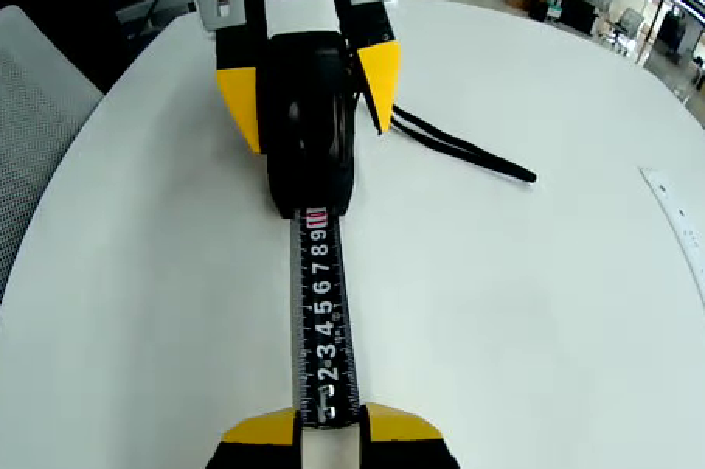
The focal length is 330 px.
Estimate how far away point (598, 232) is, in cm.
17.9
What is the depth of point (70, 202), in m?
0.195
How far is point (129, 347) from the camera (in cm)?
14.2
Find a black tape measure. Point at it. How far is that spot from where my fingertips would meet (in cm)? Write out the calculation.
Where the fingertips would meet: pixel (344, 404), depth ≈ 12.5 cm
Black tape measure: pixel (323, 340), depth ≈ 12.8 cm
Forward = object depth - fingertip depth = 12.8 - 12.5 = 0.3 cm
Right of the fingertips ≈ -0.8 cm
Down from the fingertips ≈ -2.7 cm
Distance = √(forward² + right² + down²) = √(0.3² + (-0.8)² + (-2.7)²) = 2.8 cm
